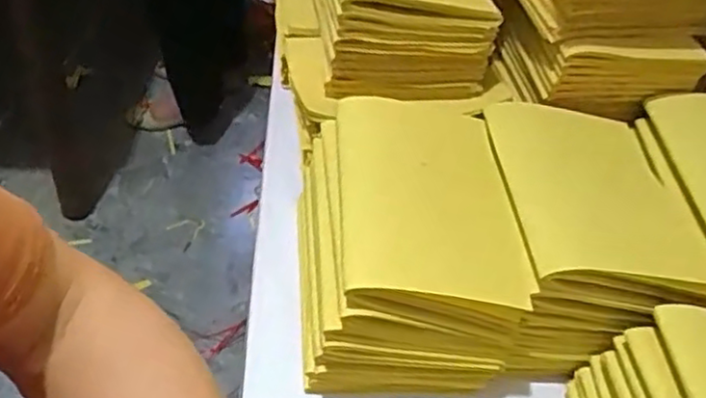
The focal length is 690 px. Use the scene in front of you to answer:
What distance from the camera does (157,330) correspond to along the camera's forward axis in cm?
31.5

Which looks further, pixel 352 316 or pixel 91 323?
pixel 352 316

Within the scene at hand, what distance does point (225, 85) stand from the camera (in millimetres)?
1841

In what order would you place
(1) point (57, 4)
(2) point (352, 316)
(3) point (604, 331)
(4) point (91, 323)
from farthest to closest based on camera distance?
(1) point (57, 4), (3) point (604, 331), (2) point (352, 316), (4) point (91, 323)

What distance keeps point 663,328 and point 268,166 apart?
1.018 feet

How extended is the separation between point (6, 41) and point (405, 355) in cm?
171.4

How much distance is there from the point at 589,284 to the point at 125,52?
1.691m

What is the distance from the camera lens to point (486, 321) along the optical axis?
1.336 feet

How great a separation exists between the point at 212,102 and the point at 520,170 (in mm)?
1429

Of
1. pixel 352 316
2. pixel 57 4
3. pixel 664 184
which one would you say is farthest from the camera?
pixel 57 4

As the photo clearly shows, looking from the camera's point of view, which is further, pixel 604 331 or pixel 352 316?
pixel 604 331

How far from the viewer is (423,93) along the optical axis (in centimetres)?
52.8

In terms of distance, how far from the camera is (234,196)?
1850 mm

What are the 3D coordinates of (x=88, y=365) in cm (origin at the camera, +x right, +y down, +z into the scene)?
(-11.4, 7.2, 29.3)

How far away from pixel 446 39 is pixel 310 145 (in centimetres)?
12.8

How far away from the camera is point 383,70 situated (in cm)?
51.0

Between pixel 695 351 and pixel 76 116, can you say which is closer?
pixel 695 351

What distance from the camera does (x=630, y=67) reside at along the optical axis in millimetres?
514

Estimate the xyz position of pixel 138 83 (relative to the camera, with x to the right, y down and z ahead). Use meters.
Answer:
(-0.591, -0.318, 1.855)

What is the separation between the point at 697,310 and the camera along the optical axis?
0.412m

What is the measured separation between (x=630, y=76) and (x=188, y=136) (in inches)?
58.40

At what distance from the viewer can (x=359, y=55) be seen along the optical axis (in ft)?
1.632

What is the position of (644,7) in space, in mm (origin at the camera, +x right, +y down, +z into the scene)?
(207, -137, 500)
